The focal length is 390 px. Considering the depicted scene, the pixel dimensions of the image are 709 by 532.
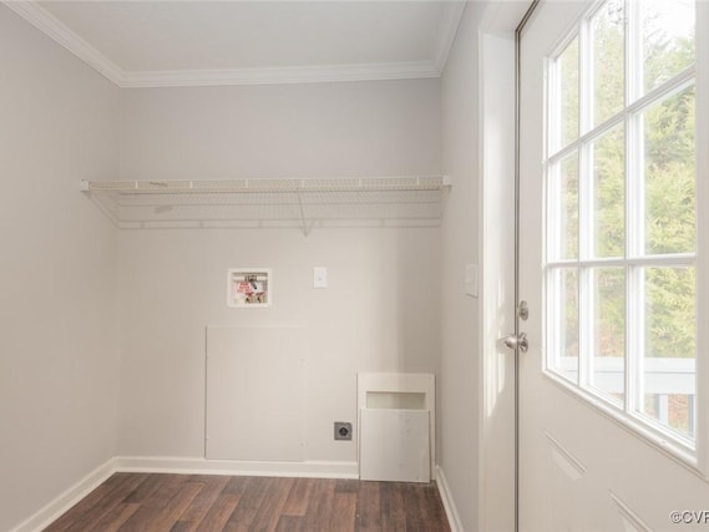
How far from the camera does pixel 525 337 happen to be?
1.25 meters

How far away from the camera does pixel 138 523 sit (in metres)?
1.85

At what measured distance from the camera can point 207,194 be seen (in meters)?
2.35

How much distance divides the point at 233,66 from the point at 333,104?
0.62 metres

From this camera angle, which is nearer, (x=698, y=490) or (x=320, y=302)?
(x=698, y=490)

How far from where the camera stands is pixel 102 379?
2245 mm

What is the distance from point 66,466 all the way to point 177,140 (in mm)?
1886

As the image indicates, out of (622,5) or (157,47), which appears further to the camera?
(157,47)

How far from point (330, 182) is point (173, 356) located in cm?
141

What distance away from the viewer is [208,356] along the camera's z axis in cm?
232

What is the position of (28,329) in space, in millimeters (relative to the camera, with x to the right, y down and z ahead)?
(-1475, 287, 1741)

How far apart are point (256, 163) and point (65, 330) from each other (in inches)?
53.1

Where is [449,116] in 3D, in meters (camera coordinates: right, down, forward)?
(0.49, -0.78, 2.05)

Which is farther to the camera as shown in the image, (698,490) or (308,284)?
(308,284)

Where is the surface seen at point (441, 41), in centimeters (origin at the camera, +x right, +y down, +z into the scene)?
(44, -114, 199)

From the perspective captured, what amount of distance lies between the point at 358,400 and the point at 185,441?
3.52 ft

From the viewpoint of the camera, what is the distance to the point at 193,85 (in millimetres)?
2369

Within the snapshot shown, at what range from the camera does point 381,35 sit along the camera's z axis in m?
1.98

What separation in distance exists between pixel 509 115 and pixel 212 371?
2042mm

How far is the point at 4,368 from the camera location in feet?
5.33

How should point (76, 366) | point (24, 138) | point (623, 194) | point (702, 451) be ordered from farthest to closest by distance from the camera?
point (76, 366), point (24, 138), point (623, 194), point (702, 451)

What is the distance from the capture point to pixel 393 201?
2291 millimetres

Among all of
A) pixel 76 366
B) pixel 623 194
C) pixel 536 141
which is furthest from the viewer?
pixel 76 366
